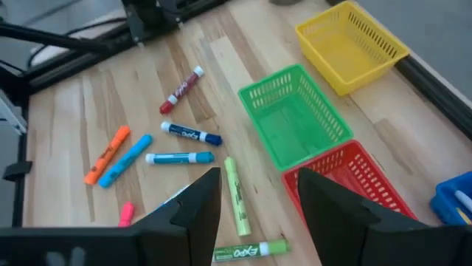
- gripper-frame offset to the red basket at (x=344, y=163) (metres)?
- Right by 0.147 m; down by 0.107 m; forward by 0.217 m.
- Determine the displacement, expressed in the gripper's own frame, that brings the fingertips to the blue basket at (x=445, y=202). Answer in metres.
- Right by 0.228 m; down by 0.113 m; forward by 0.131 m.
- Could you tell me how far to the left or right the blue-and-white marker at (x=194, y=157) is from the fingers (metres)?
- Left by 0.082 m.
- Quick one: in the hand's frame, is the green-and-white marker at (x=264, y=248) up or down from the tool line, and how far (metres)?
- Down by 0.200 m.
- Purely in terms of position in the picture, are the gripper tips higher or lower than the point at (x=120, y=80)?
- Lower.
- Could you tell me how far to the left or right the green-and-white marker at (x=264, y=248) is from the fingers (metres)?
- Right by 0.026 m.
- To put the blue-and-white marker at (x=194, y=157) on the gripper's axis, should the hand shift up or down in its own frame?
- Down.
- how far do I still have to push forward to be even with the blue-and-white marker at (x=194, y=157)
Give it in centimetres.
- ~26.6 cm.
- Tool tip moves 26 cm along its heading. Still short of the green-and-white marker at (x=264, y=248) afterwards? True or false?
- False.
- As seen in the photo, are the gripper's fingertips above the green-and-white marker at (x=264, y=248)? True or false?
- True.
